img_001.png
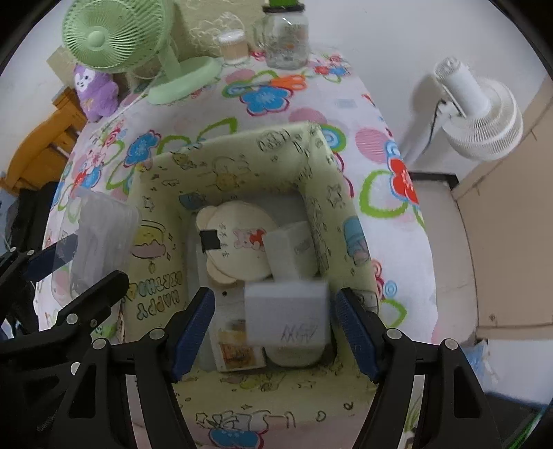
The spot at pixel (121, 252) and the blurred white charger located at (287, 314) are 0.114 m apart.
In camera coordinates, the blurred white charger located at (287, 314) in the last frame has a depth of 0.135 m.
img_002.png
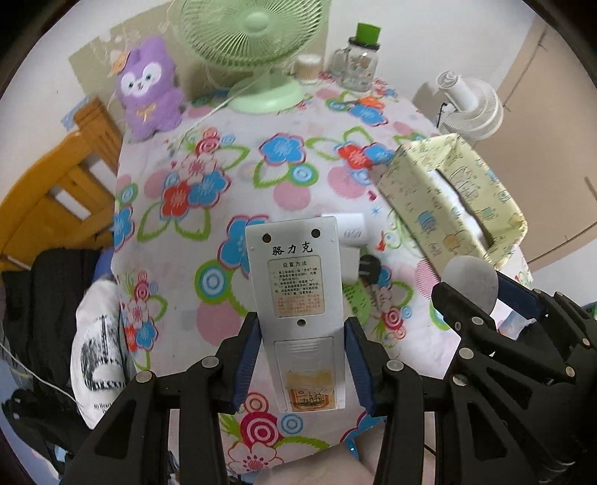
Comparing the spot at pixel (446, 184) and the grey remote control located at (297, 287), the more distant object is the spot at pixel (446, 184).
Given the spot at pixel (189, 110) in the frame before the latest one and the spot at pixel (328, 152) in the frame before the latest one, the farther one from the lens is the spot at pixel (189, 110) in the frame before the latest one.
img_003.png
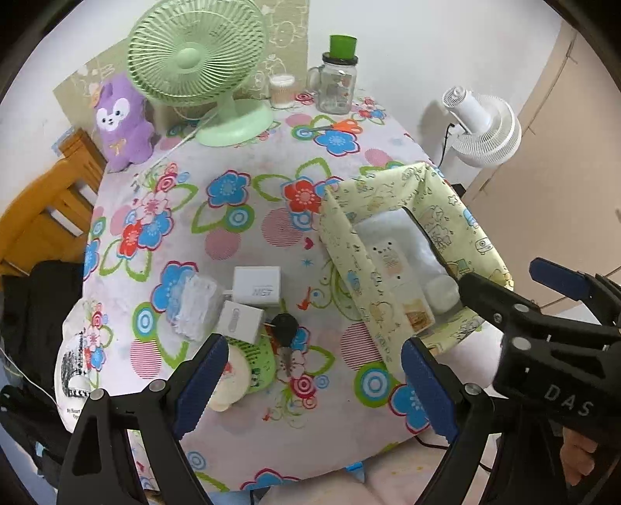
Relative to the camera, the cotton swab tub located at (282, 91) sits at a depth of 0.410 m.
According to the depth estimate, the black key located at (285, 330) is 0.274 m from the camera.
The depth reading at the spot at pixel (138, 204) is 0.342 m.
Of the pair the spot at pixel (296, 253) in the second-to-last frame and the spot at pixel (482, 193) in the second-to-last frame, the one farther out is the spot at pixel (482, 193) in the second-to-last frame.
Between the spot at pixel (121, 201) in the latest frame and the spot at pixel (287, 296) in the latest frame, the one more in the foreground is the spot at pixel (287, 296) in the latest frame.
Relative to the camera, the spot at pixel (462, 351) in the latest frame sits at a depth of 0.270 m.
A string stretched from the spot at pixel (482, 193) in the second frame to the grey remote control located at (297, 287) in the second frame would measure 0.365 m.
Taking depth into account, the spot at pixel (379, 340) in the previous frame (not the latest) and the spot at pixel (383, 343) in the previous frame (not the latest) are 0.007 m apart.
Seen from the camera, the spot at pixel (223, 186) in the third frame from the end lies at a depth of 0.187 m.
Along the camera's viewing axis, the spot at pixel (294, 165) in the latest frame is 0.377 m out.
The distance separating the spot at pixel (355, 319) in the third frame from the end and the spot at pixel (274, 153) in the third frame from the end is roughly 0.134 m.
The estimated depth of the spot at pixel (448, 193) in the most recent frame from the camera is 0.248 m.
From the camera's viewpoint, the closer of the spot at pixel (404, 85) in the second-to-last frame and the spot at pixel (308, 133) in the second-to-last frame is the spot at pixel (308, 133) in the second-to-last frame.
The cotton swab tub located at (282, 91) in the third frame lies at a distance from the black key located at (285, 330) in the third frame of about 0.481 m.
